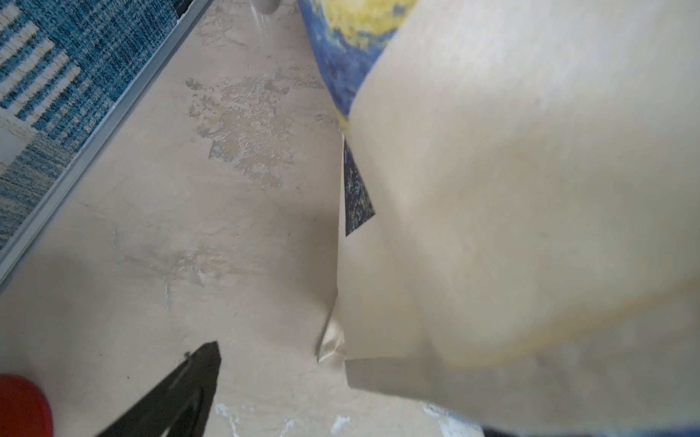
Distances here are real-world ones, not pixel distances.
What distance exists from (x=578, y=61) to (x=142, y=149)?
0.29 meters

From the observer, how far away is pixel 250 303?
0.19 m

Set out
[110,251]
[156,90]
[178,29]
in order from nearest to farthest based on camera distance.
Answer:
1. [110,251]
2. [156,90]
3. [178,29]

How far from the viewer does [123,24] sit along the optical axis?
0.27 meters

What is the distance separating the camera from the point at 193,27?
0.894ft

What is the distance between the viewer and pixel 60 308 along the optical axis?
0.18 meters

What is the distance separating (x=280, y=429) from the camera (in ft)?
0.55

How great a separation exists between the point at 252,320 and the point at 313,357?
0.05 meters

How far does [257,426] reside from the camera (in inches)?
6.55

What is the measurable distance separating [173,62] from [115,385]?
0.27 meters

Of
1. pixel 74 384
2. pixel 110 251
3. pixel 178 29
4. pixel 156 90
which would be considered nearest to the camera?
pixel 74 384

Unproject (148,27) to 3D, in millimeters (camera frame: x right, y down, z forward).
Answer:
(-237, -211, 292)

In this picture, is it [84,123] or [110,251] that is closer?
[110,251]

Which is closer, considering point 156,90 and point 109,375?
point 109,375

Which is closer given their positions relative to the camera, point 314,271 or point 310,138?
point 314,271

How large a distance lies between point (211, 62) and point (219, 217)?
0.527ft

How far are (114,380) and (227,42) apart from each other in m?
0.29

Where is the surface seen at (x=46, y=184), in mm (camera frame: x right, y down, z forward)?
(-303, -32, 251)

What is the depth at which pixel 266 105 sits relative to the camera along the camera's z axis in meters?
0.24

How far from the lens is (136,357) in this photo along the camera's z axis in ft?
0.57

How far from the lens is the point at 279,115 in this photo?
24.0 centimetres

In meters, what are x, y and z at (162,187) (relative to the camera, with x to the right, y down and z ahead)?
(-0.159, -0.025, 0.214)

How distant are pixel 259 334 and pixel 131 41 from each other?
0.34 metres
